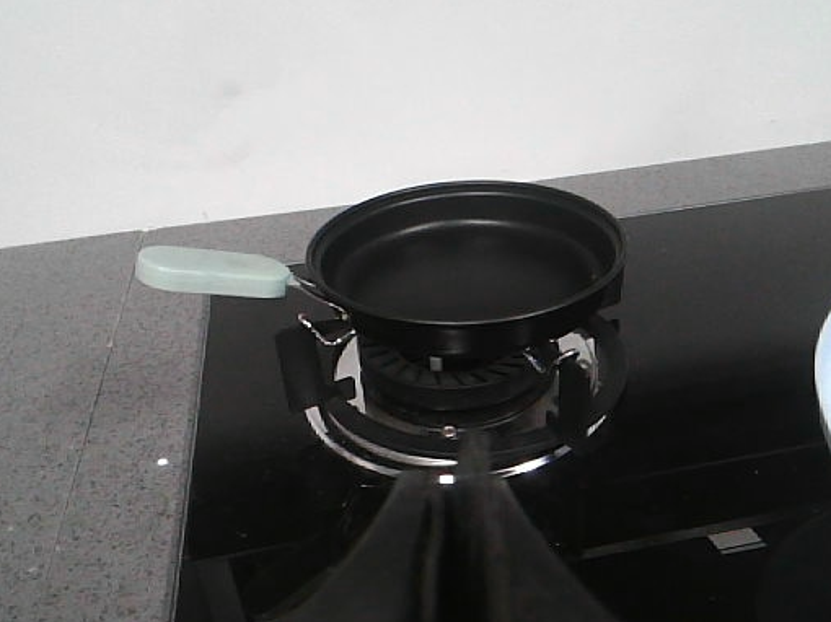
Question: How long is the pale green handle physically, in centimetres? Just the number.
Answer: 6.5

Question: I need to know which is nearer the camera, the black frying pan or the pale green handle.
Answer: pale green handle

